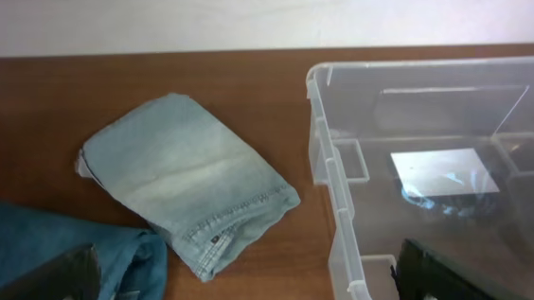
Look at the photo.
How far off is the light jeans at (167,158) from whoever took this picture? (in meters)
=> 0.396 m.
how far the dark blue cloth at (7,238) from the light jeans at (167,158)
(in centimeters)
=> 18.6 cm.
